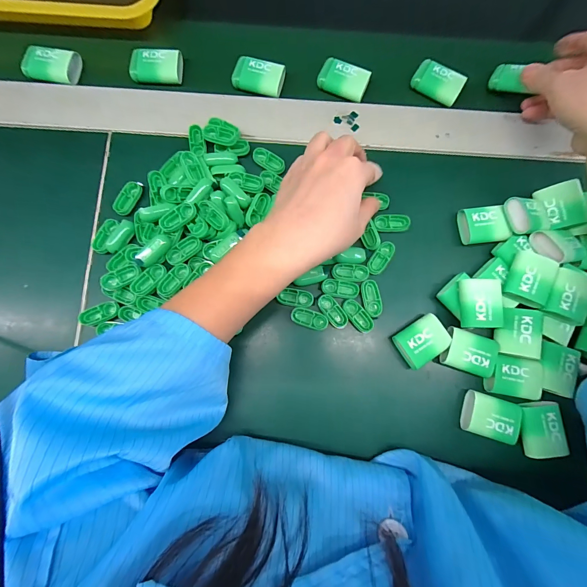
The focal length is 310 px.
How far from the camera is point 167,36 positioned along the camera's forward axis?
1.203ft

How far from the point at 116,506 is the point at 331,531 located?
5.47 inches

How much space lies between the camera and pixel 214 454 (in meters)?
0.211

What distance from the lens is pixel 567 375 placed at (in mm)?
267

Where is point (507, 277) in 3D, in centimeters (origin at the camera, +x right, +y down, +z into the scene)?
(19.3, -1.4, 27.5)

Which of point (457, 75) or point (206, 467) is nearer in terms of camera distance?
point (206, 467)

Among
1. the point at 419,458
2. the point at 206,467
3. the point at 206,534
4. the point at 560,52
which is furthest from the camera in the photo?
the point at 560,52

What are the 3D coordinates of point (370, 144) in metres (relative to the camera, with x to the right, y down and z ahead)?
(0.079, -0.153, 0.314)

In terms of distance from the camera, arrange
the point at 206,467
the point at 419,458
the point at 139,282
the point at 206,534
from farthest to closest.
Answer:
the point at 139,282, the point at 419,458, the point at 206,467, the point at 206,534

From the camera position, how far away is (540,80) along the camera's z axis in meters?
0.276

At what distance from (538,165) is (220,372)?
370 mm

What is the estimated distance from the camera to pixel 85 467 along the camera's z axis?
16.9cm

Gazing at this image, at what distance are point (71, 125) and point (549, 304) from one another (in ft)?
1.594

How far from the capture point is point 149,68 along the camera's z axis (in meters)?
0.314

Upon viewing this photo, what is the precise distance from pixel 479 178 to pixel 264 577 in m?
0.377

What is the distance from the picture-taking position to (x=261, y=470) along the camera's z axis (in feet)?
0.734

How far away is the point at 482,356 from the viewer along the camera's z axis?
0.268m

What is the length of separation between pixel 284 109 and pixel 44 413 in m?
0.325

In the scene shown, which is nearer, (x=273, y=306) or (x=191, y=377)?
(x=191, y=377)

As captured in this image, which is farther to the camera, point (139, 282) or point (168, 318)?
point (139, 282)

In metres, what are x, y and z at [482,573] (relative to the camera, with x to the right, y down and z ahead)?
(0.105, 0.156, 0.169)

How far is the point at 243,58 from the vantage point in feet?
1.040

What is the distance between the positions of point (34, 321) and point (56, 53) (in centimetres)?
27.7
